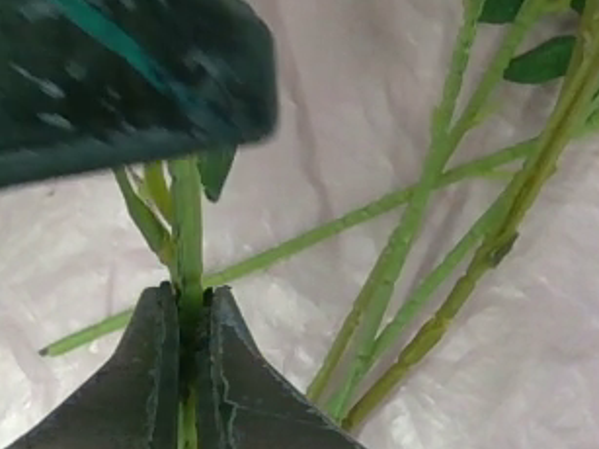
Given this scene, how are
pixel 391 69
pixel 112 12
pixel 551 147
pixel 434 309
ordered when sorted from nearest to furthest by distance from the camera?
pixel 112 12 < pixel 551 147 < pixel 434 309 < pixel 391 69

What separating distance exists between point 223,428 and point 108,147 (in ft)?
0.10

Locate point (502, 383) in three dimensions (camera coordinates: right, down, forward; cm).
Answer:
(7.0, 5.6, 30.8)

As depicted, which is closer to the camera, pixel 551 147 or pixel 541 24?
pixel 551 147

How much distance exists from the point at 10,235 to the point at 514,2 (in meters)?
0.21

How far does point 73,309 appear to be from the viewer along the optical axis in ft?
1.05

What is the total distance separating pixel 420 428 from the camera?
0.31 m

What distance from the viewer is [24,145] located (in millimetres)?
77

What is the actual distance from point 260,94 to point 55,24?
21 millimetres

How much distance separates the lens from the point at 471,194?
322 millimetres

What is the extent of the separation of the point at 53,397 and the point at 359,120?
0.521 feet

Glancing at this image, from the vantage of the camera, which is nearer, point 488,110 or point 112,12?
point 112,12

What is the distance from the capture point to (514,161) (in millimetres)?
324

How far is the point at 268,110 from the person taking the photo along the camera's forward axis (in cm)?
8.7

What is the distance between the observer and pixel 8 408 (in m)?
0.32

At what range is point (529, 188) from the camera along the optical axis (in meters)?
0.29

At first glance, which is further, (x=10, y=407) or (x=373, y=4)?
(x=373, y=4)

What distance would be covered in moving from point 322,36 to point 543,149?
100 millimetres

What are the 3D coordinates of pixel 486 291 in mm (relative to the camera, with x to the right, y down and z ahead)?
(66, 24, 315)

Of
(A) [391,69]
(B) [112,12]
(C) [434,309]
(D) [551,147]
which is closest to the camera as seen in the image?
(B) [112,12]

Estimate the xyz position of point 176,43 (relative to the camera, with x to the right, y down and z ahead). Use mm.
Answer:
(-12, -17, 80)

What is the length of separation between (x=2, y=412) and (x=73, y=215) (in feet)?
0.27

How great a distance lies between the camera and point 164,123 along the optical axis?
0.08 meters
